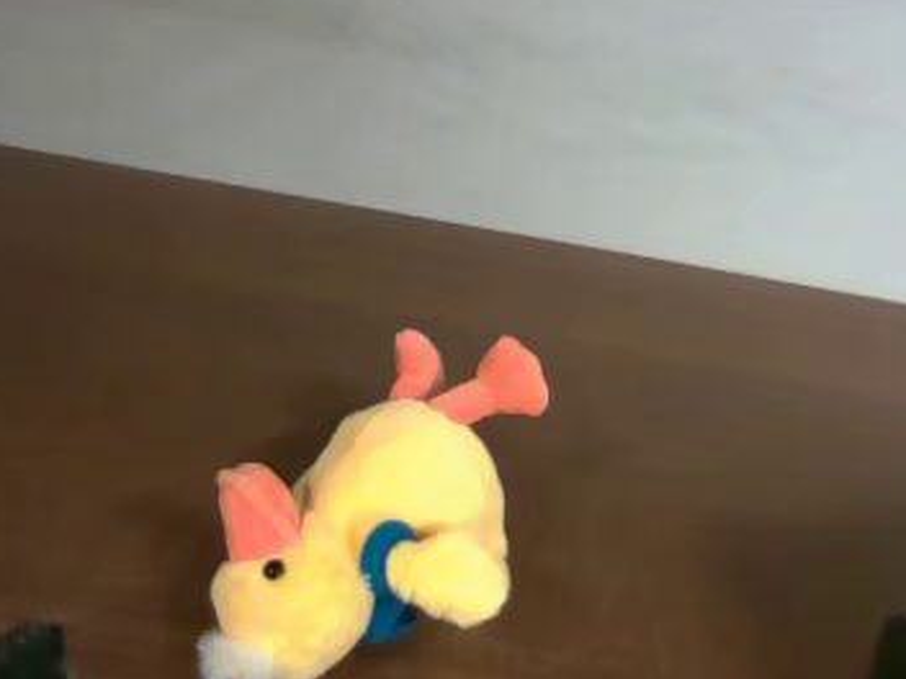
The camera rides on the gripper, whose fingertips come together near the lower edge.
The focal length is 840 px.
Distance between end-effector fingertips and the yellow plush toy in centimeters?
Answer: 17.7 centimeters
